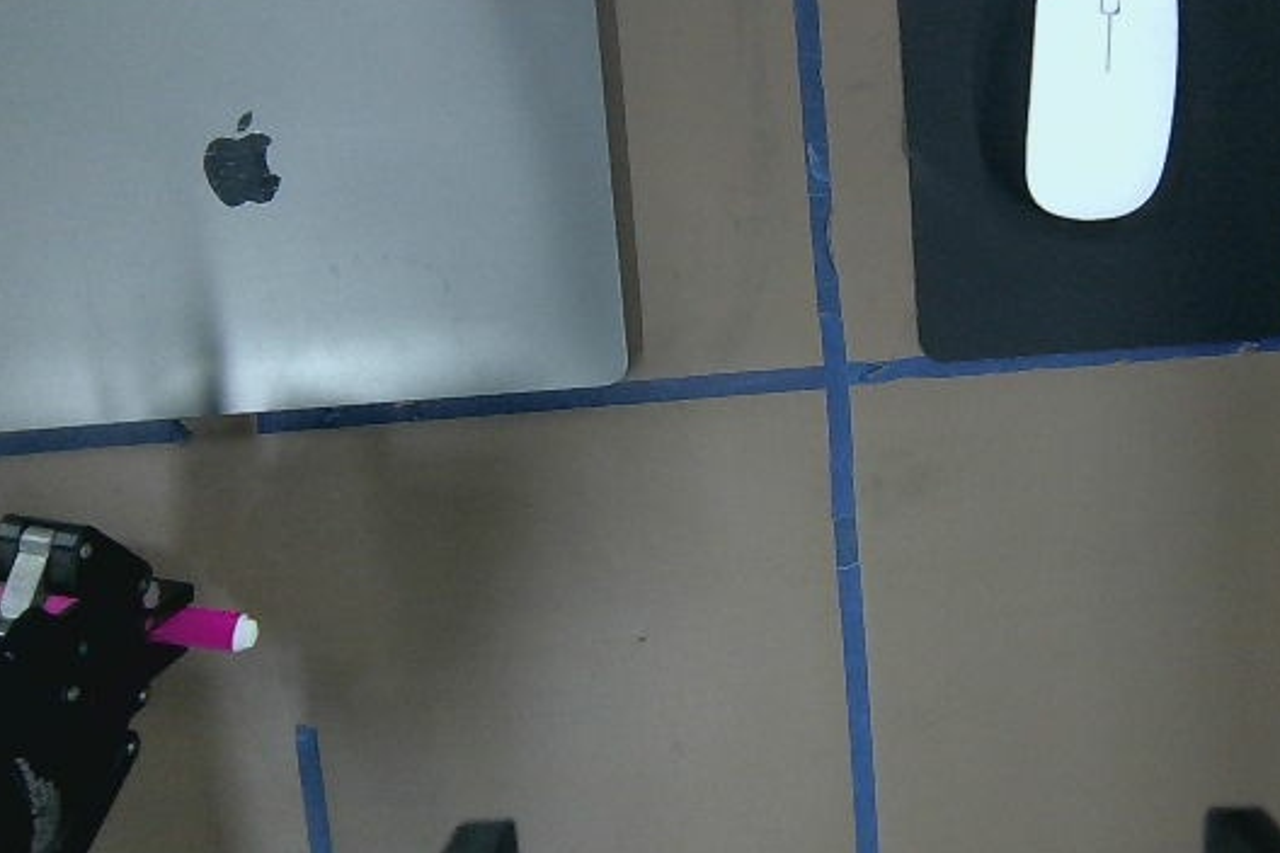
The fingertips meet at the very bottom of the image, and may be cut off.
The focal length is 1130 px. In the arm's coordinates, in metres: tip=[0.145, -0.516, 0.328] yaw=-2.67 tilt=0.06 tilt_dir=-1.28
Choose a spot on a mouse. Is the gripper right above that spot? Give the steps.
Mouse: pixel (1109, 20)
Going straight down, the gripper lands at: (799, 534)
Offset right in the image ≈ 0.126 m
Offset up in the image ≈ 0.204 m
Image right, in the arm's axes = (cos(yaw), sin(yaw)) = (cos(-2.67), sin(-2.67)) = (-0.891, -0.454)
Image up, in the arm's axes = (-sin(yaw), cos(yaw)) = (0.454, -0.891)
Move = offset right · image right + offset up · image up = 0.126 · (-0.891, -0.454) + 0.204 · (0.454, -0.891) = (-0.020, -0.239) m
Goal = tip + move = (0.145, -0.516) + (-0.020, -0.239) = (0.125, -0.755) m
Length of the move = √((-0.020)² + (-0.239)²) = 0.240 m
Lined up (within 0.02 m)? 0.240 ≥ 0.02, so no
